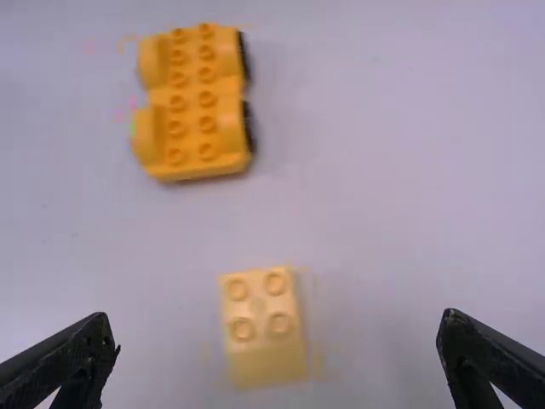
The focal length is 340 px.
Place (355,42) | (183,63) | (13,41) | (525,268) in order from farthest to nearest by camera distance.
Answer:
(13,41)
(355,42)
(183,63)
(525,268)

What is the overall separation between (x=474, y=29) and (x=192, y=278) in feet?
0.71

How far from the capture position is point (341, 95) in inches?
7.56

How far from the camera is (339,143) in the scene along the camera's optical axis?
7.12 inches

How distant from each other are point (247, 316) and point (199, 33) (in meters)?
0.15

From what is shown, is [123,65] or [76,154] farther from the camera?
[123,65]

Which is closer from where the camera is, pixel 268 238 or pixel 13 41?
pixel 268 238

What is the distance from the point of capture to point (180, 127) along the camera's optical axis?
16.7cm

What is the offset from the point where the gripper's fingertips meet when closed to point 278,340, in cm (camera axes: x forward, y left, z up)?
(3.7, -0.1, -1.7)

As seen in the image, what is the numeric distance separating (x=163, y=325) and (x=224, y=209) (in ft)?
0.21

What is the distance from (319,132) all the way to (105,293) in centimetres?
14.0

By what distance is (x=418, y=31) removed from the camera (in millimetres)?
201

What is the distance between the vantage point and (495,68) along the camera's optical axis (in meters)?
0.19

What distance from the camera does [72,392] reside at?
3.21 inches

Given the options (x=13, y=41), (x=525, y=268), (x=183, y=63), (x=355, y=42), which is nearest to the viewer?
(x=525, y=268)

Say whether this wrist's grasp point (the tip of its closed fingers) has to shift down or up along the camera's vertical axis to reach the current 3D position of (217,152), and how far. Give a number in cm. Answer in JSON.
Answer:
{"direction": "up", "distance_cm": 6.2}

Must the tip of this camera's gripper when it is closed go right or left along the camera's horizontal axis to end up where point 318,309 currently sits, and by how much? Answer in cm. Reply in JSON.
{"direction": "right", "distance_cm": 2.0}

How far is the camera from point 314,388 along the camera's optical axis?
5.56 inches

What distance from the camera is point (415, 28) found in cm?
20.3

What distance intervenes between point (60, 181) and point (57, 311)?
0.07 meters

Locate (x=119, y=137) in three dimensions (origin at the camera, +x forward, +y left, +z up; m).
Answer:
(0.201, 0.093, 0.043)

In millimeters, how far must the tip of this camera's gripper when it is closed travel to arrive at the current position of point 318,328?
61

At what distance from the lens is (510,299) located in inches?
5.67

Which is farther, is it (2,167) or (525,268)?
(2,167)

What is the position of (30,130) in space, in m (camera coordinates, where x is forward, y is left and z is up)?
(0.211, 0.155, 0.050)

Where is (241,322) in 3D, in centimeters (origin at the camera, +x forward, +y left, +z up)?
(13.4, 1.3, -4.6)

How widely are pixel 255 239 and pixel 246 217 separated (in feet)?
0.04
